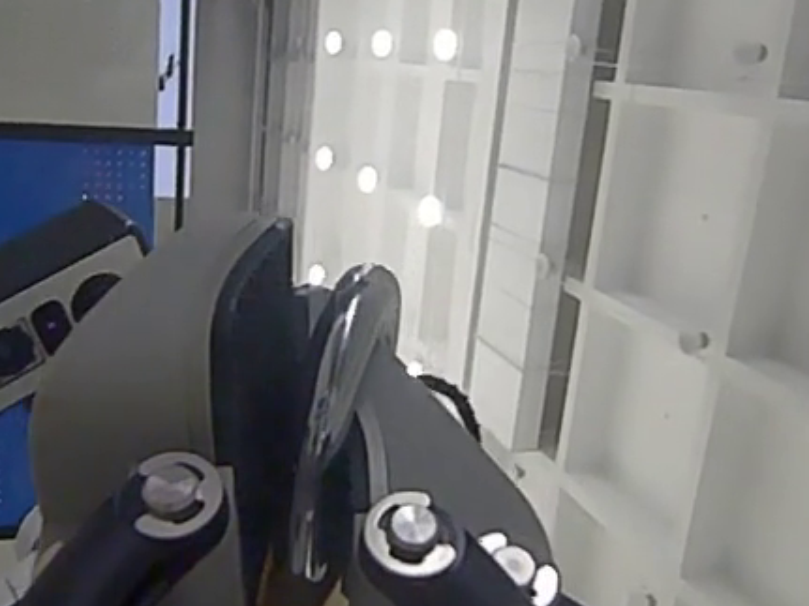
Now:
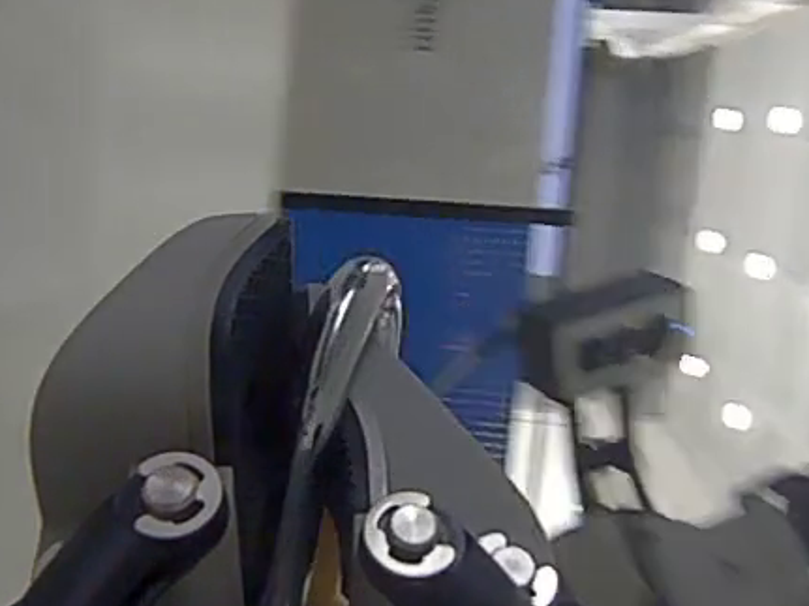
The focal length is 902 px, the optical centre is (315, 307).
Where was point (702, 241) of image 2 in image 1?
[317, 157]
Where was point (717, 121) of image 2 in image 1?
[324, 44]
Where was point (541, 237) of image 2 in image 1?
[165, 158]
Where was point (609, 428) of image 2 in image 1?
hidden
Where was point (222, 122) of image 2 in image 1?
out of view
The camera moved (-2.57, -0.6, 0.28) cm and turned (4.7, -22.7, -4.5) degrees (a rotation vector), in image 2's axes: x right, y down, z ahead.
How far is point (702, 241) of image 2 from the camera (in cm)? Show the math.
Same point in image 1: (317, 157)
Lens distortion: small
Corrected for the turn = (317, 157) rotated by (-4.7, 22.7, 4.5) degrees = (703, 239)
Parallax in y = 239 − 241 = -2 px, too small to triangulate
Depth by eye ≈ 738.8 cm
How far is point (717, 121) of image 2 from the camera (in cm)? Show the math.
Same point in image 1: (324, 44)
Lens distortion: small
Corrected for the turn = (324, 44) rotated by (-4.7, 22.7, 4.5) degrees = (719, 120)
Parallax in x = 719 − 717 = 2 px, too small to triangulate
Depth by eye ≈ 718.2 cm
